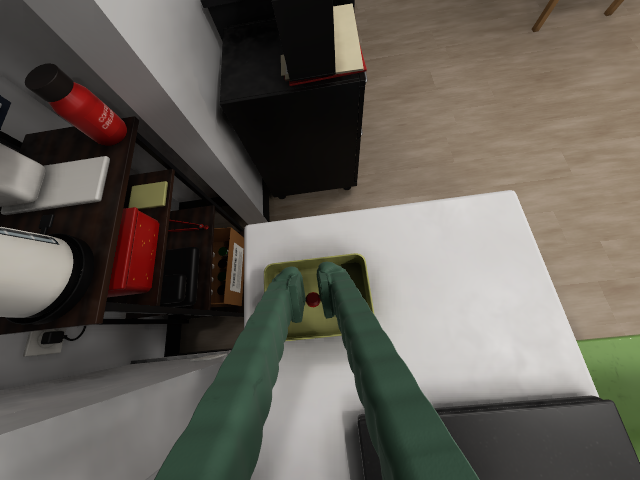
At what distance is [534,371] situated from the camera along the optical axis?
9.59 inches

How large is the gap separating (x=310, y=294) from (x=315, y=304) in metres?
0.011

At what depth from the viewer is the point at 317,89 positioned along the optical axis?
0.747 m

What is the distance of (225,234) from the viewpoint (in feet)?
3.914

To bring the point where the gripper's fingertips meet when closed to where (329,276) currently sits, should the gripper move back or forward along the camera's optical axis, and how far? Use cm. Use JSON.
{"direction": "back", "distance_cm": 2.5}

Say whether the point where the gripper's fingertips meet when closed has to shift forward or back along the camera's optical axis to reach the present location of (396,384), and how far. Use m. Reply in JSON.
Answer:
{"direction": "back", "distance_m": 0.147}

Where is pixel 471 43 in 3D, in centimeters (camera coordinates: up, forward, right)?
(131.4, 162.9, 101.3)

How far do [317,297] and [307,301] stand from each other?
0.010 metres

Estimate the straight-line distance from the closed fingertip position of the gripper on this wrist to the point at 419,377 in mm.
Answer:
150

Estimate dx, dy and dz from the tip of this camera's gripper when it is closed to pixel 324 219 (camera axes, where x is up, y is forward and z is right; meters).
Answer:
(0.071, 0.089, 0.014)

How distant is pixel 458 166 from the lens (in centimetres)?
135.3

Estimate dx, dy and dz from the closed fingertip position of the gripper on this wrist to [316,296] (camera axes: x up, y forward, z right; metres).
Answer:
(-0.010, 0.005, 0.005)

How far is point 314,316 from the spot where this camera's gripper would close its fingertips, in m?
0.066

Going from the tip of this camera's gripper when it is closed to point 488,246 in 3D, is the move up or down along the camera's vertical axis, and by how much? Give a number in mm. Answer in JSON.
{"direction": "up", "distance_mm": 37}

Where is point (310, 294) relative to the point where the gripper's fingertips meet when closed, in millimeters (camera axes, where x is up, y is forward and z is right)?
(-9, 6, -1)

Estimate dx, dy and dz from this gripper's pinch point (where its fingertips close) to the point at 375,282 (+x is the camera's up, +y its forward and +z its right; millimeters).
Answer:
(-6, 57, 74)

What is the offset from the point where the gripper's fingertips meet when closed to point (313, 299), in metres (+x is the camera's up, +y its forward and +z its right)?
(-0.012, 0.003, 0.002)

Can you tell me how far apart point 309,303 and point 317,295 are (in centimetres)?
1.1

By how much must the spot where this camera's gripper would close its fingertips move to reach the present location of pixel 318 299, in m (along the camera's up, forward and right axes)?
(-0.012, 0.003, 0.007)

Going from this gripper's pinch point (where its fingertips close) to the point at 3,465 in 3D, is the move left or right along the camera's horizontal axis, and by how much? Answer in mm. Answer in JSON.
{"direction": "left", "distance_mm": 307}
